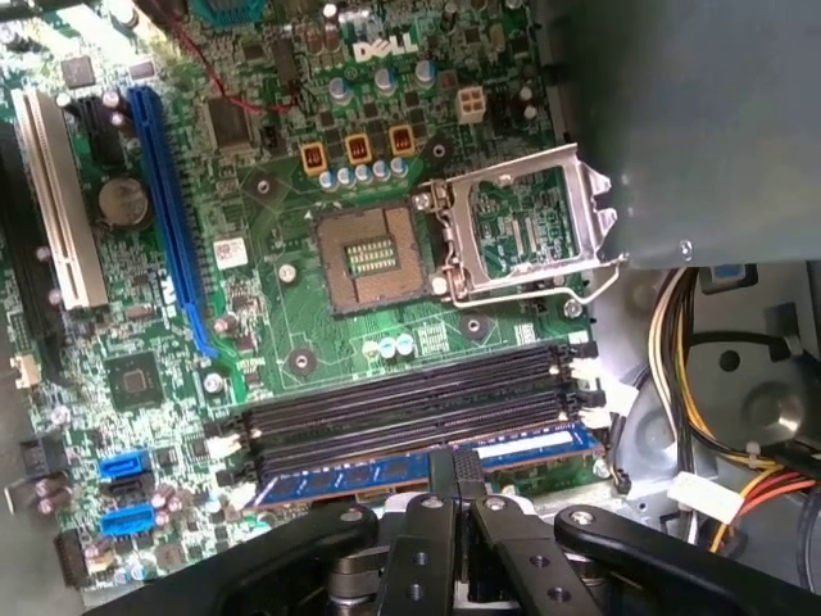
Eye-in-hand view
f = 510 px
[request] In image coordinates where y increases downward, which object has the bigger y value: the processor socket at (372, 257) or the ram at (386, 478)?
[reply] the ram
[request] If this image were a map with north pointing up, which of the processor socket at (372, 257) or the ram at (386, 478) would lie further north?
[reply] the processor socket
